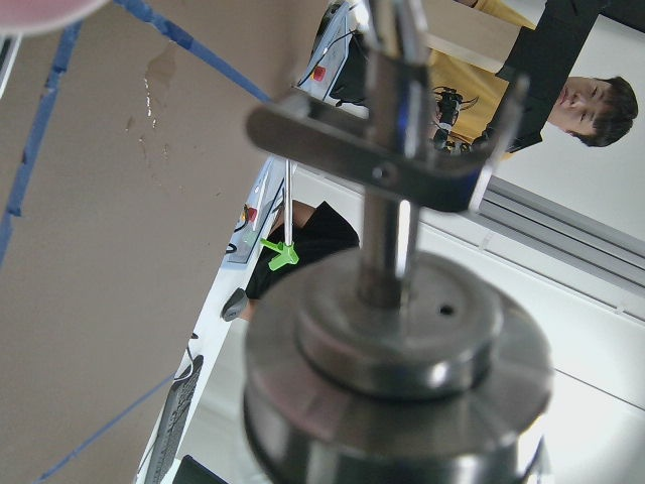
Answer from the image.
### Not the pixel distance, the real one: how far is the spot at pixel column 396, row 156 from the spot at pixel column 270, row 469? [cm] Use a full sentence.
A straight line from the spot at pixel column 396, row 156 to the spot at pixel column 270, row 469 would be 8.3 centimetres long.

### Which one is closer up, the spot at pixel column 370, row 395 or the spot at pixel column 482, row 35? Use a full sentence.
Of the spot at pixel column 370, row 395 and the spot at pixel column 482, row 35, the lower depth value goes to the spot at pixel column 370, row 395.

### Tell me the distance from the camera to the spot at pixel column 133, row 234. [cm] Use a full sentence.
From where the picture was taken, the spot at pixel column 133, row 234 is about 38.5 centimetres away.

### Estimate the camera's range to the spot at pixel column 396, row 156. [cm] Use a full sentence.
The camera's distance to the spot at pixel column 396, row 156 comes out to 11.2 centimetres.

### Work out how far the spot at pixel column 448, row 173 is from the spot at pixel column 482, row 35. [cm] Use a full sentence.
The real-world distance between the spot at pixel column 448, row 173 and the spot at pixel column 482, row 35 is approximately 121.1 centimetres.

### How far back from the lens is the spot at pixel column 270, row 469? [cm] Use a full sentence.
The distance from the camera to the spot at pixel column 270, row 469 is 11.7 centimetres.

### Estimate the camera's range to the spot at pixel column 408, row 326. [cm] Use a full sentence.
The distance between the lens and the spot at pixel column 408, row 326 is 11.8 centimetres.

